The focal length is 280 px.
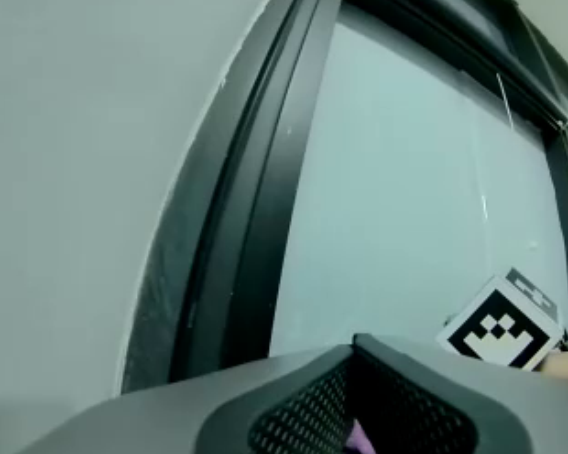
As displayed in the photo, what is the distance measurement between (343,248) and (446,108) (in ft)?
1.299

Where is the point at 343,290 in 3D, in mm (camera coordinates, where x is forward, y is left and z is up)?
(332, -71, -79)

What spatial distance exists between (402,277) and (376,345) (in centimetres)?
29.5

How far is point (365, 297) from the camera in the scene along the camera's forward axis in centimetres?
33.8

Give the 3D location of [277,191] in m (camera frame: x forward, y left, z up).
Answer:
(0.240, 0.006, 0.031)

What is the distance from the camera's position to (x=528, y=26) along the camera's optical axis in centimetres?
74.3

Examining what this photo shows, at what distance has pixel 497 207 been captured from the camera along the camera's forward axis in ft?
1.490

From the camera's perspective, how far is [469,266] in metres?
0.398

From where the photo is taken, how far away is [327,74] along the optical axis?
40.7 cm

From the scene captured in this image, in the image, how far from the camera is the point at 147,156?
22.9 centimetres

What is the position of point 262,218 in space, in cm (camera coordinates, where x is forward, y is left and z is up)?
(23.1, 1.7, 0.7)

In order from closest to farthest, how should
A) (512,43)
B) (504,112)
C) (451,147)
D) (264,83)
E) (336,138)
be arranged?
1. (264,83)
2. (336,138)
3. (451,147)
4. (504,112)
5. (512,43)

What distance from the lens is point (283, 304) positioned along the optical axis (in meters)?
0.311

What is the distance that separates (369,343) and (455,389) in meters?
0.038

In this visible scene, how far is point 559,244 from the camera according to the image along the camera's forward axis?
0.510 metres

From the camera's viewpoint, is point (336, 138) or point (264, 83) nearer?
point (264, 83)

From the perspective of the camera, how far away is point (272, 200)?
237 mm

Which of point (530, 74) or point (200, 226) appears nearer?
point (200, 226)

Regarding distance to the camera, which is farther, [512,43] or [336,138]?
[512,43]

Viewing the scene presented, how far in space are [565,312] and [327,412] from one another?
2.600ft

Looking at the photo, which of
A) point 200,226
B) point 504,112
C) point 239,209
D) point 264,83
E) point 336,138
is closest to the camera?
point 200,226

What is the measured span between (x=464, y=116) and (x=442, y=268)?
361 mm

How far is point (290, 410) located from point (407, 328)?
328 millimetres
